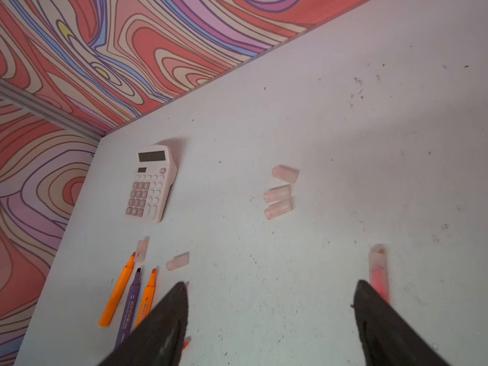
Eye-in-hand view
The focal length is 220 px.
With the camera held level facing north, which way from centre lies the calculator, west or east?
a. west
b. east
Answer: a
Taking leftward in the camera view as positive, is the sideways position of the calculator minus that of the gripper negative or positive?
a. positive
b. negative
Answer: a
